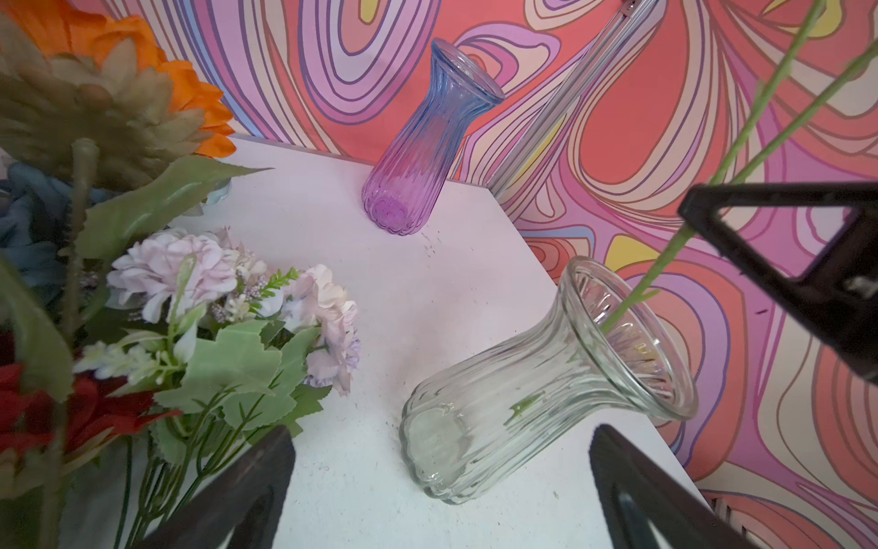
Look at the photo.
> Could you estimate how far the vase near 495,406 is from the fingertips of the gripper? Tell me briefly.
From the end effector fingertips to the vase near 495,406 it is 0.133 m.
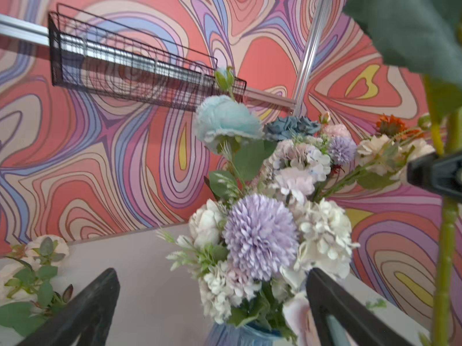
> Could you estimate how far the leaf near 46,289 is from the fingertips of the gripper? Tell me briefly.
From the end effector fingertips to the leaf near 46,289 it is 0.431 m.
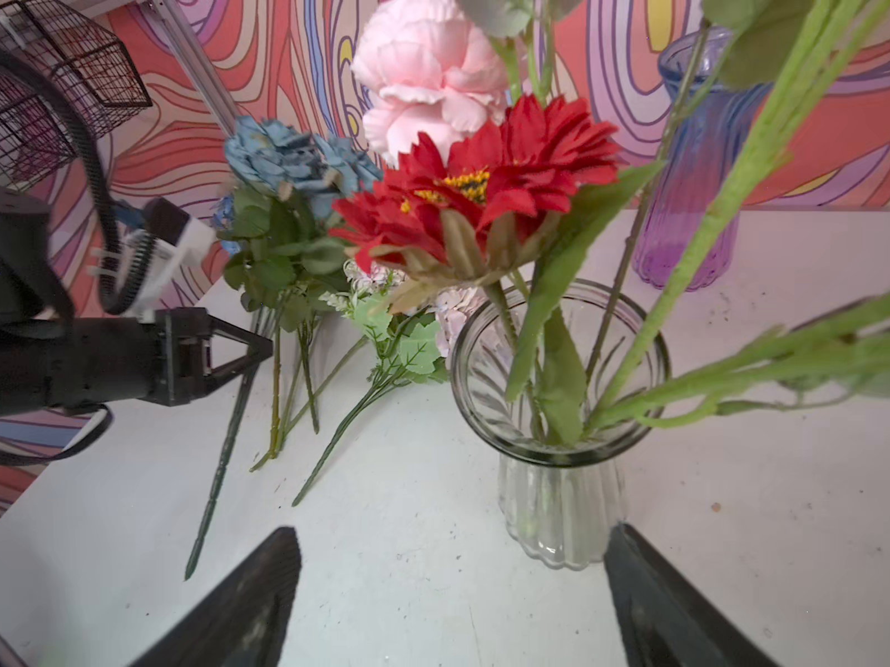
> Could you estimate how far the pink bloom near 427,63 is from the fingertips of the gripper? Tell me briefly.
From the end effector fingertips to the pink bloom near 427,63 it is 0.151 m.
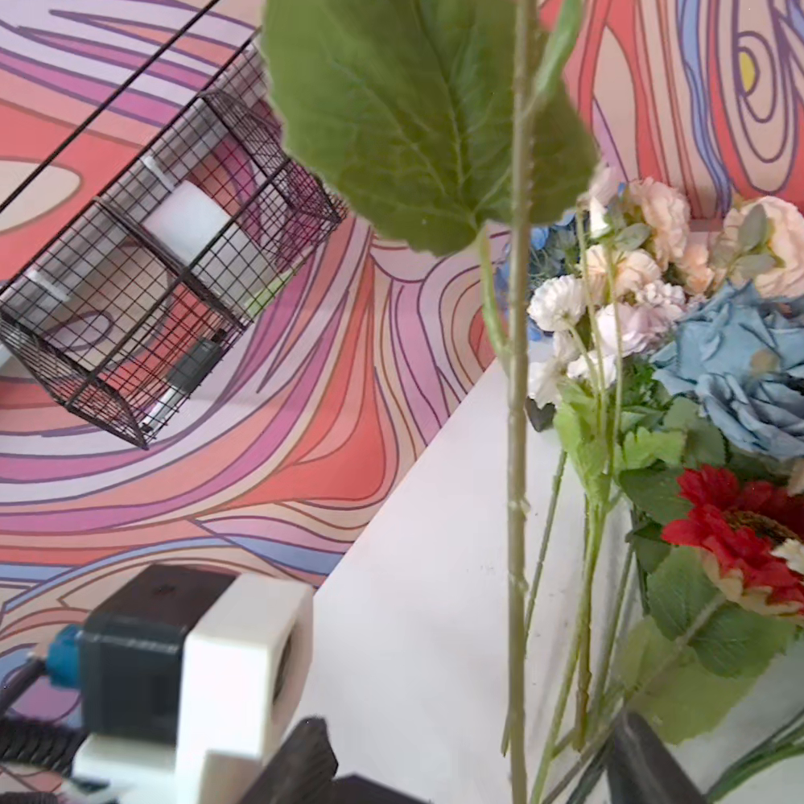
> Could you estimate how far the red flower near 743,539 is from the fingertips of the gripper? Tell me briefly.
From the end effector fingertips to the red flower near 743,539 it is 0.190 m.
